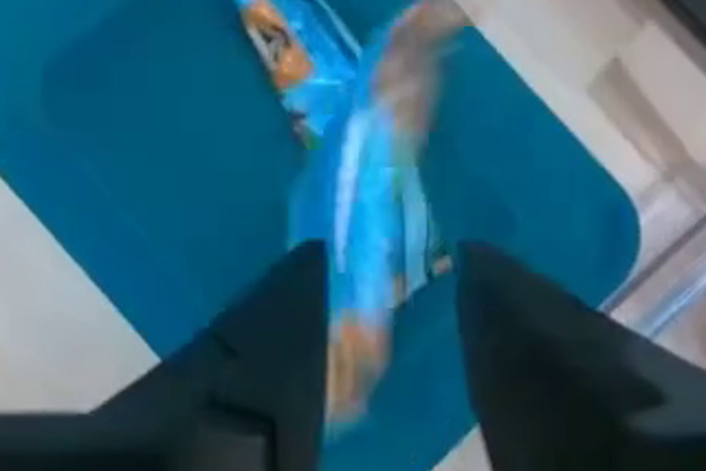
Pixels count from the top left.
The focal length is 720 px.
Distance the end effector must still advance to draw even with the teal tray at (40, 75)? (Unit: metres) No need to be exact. It's 0.15m.
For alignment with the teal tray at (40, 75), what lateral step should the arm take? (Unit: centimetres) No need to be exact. 11cm to the left, approximately.
